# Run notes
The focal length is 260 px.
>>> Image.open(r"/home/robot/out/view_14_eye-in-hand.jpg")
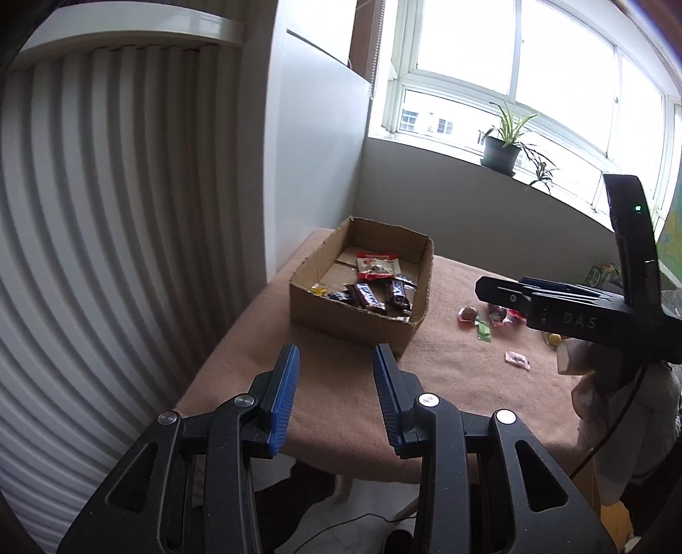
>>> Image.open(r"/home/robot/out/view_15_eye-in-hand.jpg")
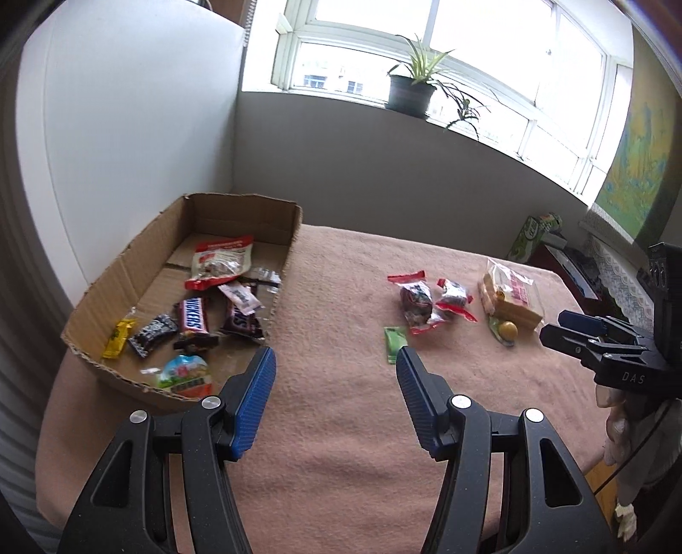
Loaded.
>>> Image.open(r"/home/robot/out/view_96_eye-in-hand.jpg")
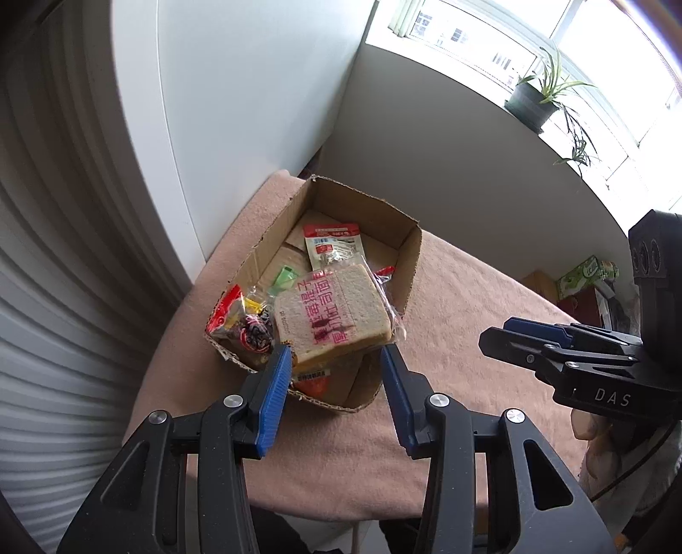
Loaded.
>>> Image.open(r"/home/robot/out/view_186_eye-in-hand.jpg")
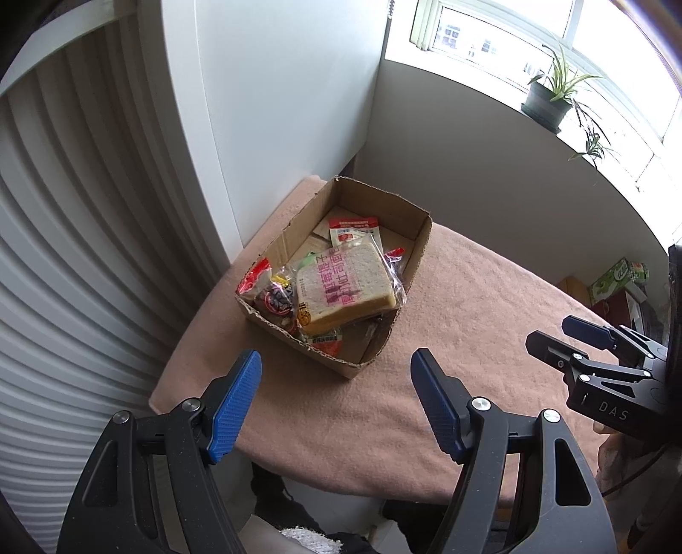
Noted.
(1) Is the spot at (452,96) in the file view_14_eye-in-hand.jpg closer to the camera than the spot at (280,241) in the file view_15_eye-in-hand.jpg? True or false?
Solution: False.
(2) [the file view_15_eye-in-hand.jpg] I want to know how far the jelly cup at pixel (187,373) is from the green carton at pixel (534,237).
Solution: 43.1 inches.
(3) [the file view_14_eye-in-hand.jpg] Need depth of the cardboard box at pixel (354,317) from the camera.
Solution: 11.3 inches.
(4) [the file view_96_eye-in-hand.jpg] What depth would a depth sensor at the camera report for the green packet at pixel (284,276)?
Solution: 12.2 inches.
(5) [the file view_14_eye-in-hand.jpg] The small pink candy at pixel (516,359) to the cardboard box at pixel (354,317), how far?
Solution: 10.1 inches.
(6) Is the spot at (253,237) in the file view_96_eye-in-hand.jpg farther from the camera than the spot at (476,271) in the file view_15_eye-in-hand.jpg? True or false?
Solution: False.
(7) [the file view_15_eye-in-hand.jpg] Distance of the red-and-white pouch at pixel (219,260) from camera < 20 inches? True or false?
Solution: True.
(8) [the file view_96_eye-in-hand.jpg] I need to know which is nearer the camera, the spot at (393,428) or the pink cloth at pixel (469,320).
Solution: The spot at (393,428).
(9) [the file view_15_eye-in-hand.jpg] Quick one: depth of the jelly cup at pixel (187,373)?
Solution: 6.3 inches.
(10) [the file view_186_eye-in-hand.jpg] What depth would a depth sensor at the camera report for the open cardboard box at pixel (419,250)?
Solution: 13.3 inches.
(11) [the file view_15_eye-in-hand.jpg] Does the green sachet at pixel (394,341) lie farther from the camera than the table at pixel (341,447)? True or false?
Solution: True.
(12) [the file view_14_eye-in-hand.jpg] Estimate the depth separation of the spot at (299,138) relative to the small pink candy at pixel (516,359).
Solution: 2.5 inches.
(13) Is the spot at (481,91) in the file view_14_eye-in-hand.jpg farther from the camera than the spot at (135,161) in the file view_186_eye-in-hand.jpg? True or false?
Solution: True.
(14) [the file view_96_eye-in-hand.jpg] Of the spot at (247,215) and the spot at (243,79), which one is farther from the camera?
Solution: The spot at (247,215).
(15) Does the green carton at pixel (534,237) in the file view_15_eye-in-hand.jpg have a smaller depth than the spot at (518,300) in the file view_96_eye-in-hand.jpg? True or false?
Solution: False.
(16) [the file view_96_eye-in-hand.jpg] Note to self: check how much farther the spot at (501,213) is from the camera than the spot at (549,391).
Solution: 15.7 inches.
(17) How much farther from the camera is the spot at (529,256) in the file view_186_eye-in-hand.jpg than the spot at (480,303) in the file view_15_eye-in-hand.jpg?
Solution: 18.6 inches.
